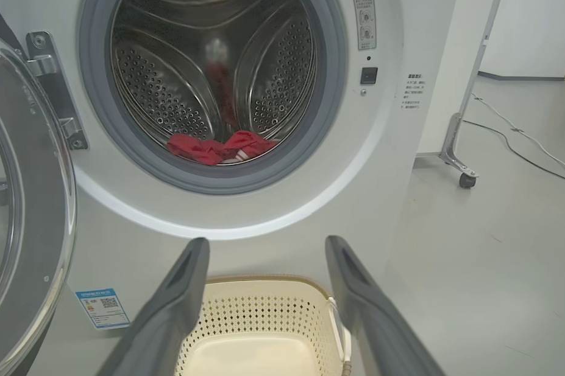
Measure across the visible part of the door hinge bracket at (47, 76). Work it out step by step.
True size ≈ 13.1 cm
Endpoints: (32, 32), (73, 150)
Apparent size = √((73 - 32)² + (150 - 32)²) = 125 px
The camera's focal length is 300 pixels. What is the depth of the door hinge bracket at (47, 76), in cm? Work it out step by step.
Distance = focal length × true size / apparent size = 300 × 13.1 / 125 = 31.4 cm
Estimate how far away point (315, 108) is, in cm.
39.0
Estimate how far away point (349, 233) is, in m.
0.487
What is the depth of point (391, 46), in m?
0.350
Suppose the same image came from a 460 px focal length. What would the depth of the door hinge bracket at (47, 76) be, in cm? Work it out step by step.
Distance = focal length × true size / apparent size = 460 × 13.1 / 125 = 48.2 cm
